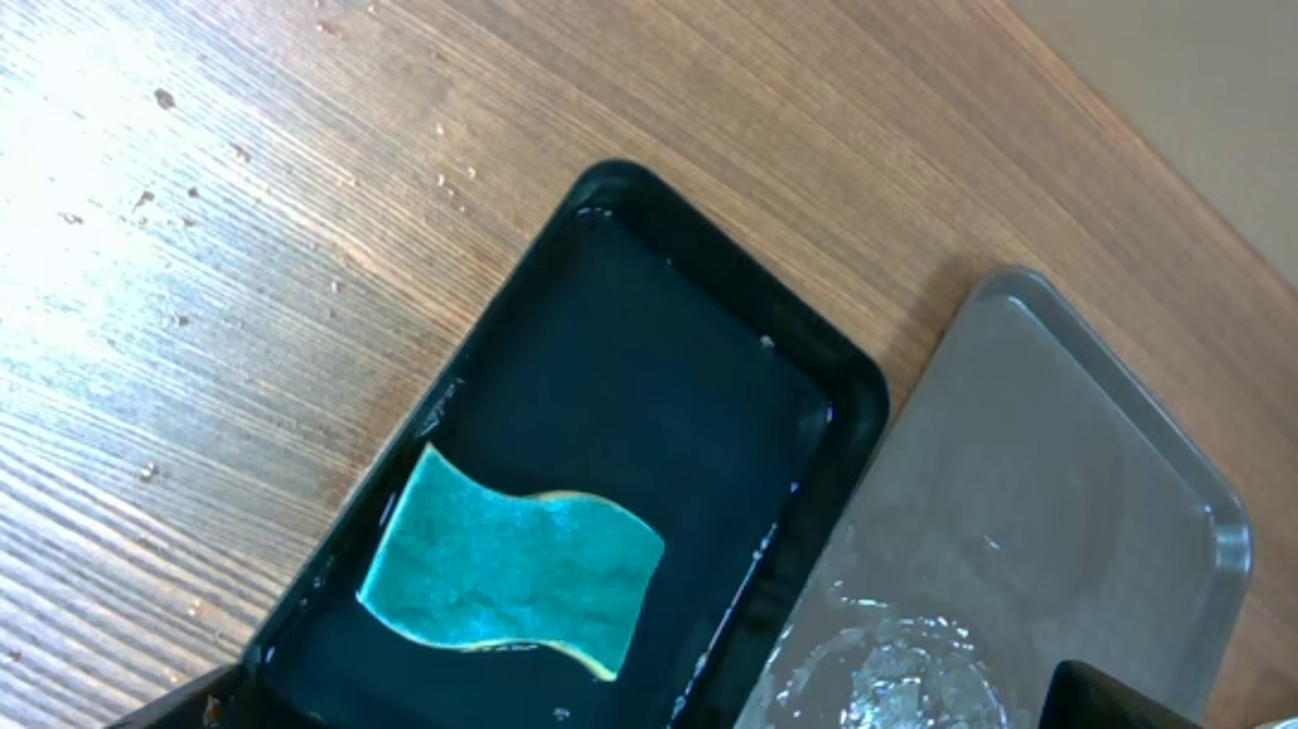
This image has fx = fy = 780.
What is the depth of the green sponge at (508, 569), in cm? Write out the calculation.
Real size ≈ 10.8 cm
Edges: (385, 532), (639, 610)
Apparent size = √((639 − 385)² + (610 − 532)²) = 266 px
Depth = focal length × real size ÷ apparent size = 780 × 10.8 ÷ 266 = 31.7 cm
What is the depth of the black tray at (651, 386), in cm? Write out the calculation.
Real size ≈ 19.3 cm
Edges: (408, 421), (761, 667)
Apparent size = √((761 − 408)² + (667 − 421)²) = 430 px
Depth = focal length × real size ÷ apparent size = 780 × 19.3 ÷ 430 = 35.0 cm
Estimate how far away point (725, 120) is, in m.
0.405
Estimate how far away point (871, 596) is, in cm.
41.3
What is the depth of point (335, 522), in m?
0.313
